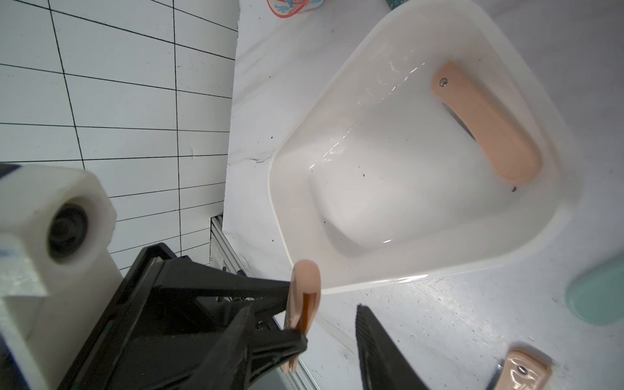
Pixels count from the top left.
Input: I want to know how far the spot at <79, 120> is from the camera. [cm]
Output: About 40.2 cm.
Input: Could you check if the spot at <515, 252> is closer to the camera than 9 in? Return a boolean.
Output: True
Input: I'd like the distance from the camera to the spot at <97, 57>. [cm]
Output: About 38.5 cm.
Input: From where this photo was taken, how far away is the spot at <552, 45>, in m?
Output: About 0.138 m.
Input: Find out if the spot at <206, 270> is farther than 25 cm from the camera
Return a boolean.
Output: False
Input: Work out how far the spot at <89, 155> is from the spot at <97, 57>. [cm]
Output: About 17.2 cm.
